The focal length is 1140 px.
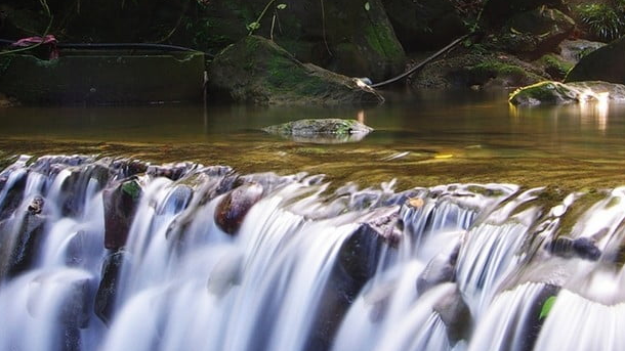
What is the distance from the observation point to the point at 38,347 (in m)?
5.18

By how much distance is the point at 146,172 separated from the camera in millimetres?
5387

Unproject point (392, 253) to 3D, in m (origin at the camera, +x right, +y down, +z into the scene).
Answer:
(0.30, 0.29, 4.29)

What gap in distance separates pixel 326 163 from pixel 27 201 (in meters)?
1.42

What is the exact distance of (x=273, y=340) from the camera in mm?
4507

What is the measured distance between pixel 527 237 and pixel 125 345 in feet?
6.19

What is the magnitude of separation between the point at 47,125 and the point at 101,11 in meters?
4.06

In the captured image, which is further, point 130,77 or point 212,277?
point 130,77

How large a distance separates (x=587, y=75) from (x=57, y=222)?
7.45 meters

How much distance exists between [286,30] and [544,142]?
6.17 m

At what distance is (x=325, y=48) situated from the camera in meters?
12.3

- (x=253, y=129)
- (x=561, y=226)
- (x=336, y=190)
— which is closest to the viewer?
(x=561, y=226)

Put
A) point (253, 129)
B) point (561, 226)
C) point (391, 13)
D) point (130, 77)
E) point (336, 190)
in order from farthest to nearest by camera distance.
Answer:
point (391, 13), point (130, 77), point (253, 129), point (336, 190), point (561, 226)

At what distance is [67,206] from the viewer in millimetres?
5486

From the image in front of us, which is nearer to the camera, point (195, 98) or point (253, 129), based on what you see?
point (253, 129)

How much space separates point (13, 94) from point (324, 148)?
15.9 feet

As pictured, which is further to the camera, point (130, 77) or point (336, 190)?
point (130, 77)

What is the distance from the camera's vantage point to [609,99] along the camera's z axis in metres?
10.5

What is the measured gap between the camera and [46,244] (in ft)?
17.7

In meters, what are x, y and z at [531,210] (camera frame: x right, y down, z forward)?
(0.81, 0.13, 4.14)

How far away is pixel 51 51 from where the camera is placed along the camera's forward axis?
33.9 feet

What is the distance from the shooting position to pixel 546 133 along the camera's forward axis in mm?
6913

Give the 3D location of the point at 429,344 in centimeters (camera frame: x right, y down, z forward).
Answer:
(42, 60, 401)
